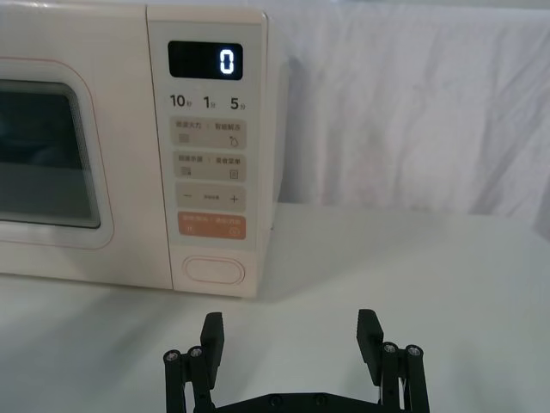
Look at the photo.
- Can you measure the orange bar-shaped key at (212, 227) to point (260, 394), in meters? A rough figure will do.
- It comes to 0.13 m.
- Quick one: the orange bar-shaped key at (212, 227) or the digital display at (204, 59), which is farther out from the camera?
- The orange bar-shaped key is farther.
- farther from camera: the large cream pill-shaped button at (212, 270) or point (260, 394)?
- The large cream pill-shaped button at (212, 270) is further away.
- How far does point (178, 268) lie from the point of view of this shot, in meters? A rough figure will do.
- About 0.31 m from the camera.
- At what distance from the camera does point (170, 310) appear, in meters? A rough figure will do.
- It's 0.32 m away.
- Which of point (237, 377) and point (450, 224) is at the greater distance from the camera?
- Point (450, 224) is the farther one.
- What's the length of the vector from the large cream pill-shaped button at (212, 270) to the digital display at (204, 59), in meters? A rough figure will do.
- Somewhere around 0.18 m.
